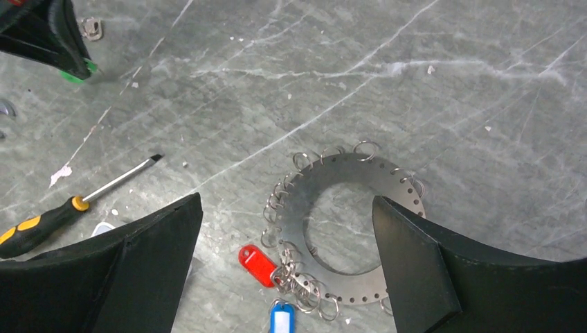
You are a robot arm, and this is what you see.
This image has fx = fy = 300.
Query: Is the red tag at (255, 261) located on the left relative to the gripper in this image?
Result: Yes.
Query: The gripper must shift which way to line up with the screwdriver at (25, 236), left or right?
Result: Left.
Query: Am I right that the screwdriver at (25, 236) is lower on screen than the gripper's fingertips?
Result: Yes.
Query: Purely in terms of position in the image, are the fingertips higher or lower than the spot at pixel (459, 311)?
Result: Higher.
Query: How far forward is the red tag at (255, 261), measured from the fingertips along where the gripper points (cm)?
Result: 3.5 centimeters.
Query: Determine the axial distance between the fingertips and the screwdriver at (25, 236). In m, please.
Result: 0.059 meters.
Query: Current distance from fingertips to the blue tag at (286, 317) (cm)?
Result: 18.1 centimeters.
